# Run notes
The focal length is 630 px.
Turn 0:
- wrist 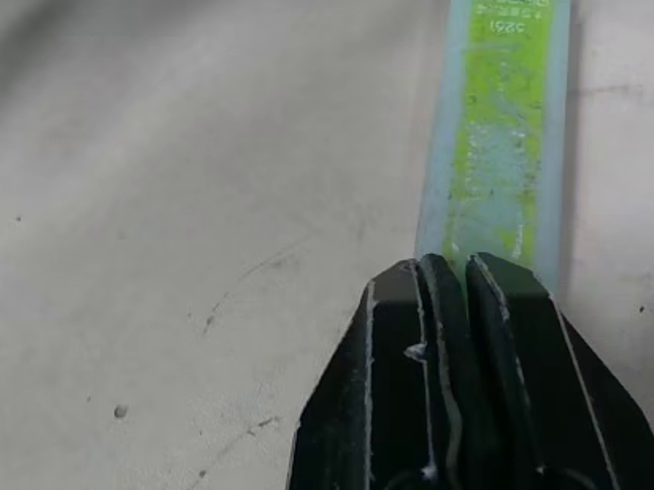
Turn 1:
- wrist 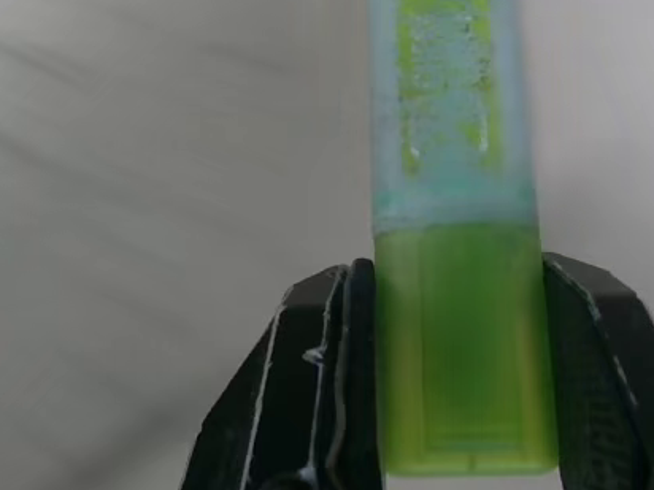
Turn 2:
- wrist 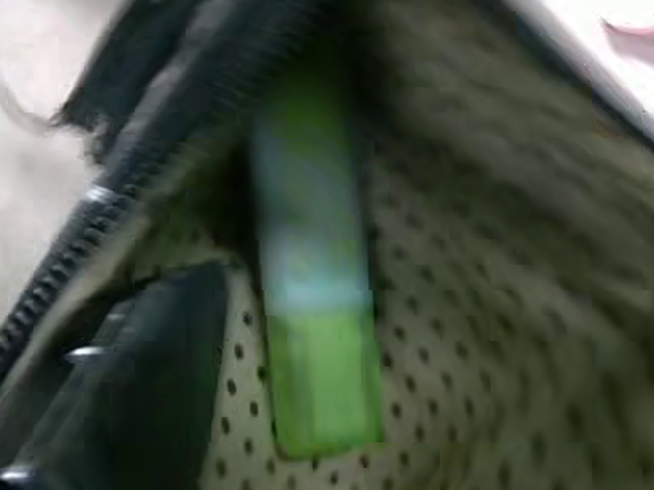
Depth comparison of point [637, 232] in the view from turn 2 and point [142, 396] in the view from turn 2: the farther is point [637, 232] in the view from turn 2.
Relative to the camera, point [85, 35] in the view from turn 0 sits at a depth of 14.3 cm.
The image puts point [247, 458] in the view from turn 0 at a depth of 10.5 cm.
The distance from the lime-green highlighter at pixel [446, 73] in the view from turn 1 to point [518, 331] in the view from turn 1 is 4.0 cm.
